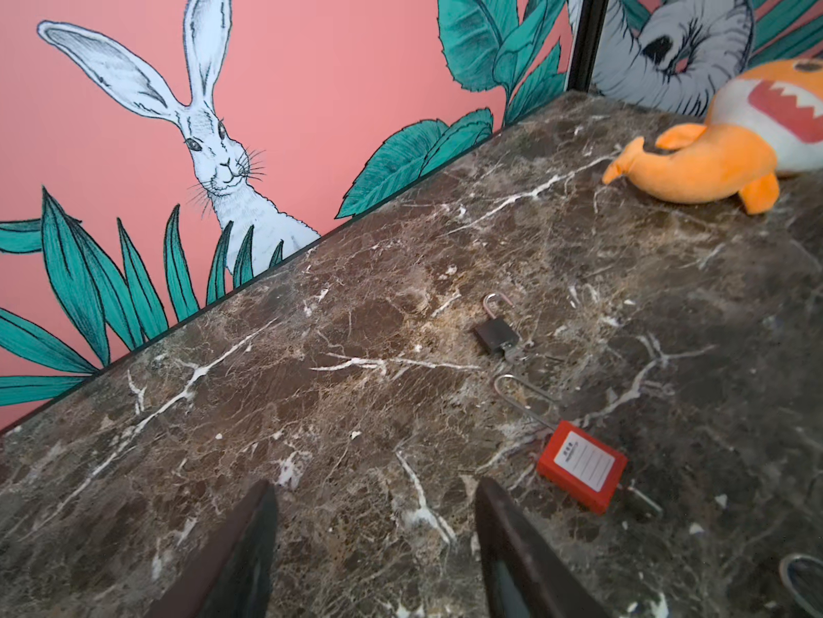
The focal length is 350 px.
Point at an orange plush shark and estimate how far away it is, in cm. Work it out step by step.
Position in the image: (757, 138)
Opposite edges: (713, 98), (775, 200)
Apparent size = √((775 - 713)² + (200 - 98)²) = 119 px
Physical size ≈ 12.6 cm
Distance = focal length · physical size / apparent size = 350 · 12.6 / 119 = 37.1 cm
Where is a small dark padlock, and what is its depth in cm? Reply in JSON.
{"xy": [497, 336], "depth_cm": 33.3}
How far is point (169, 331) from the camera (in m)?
0.451
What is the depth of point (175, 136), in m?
0.377
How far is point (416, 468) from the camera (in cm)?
28.3
